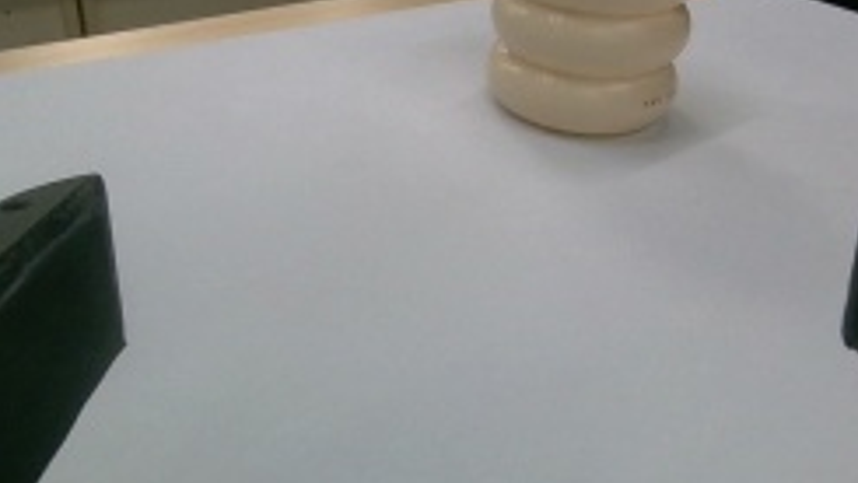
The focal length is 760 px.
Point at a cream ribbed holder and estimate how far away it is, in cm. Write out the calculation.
Location: (590, 19)
Opposite edges: (494, 15), (686, 27)
Size in pixels = sqrt((686 - 494)**2 + (27 - 15)**2) = 192 px
Actual size ~ 9.4 cm
Distance = focal length * actual size / size in pixels = 760 * 9.4 / 192 = 37.2 cm
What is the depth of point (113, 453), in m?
0.211
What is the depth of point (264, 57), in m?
0.468
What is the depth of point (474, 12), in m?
0.561
